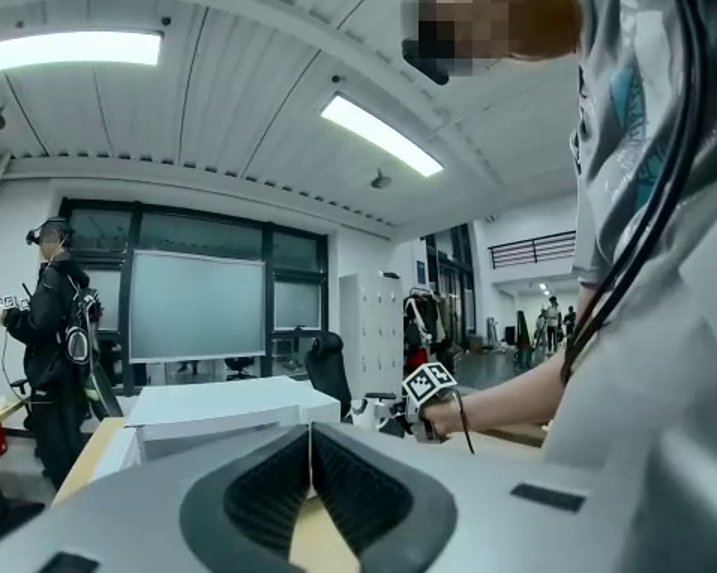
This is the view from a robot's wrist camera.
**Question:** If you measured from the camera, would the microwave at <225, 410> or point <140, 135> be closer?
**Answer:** Going with the microwave at <225, 410>.

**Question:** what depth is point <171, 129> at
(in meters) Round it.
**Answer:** Depth: 1.43 meters.

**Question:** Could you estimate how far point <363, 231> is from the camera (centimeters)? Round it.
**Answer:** Approximately 391 centimeters.

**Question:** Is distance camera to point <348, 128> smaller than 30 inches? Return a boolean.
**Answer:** False

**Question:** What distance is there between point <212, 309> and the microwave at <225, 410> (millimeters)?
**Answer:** I get 2513 millimeters.

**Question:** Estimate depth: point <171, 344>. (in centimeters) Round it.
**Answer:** Close to 198 centimeters.

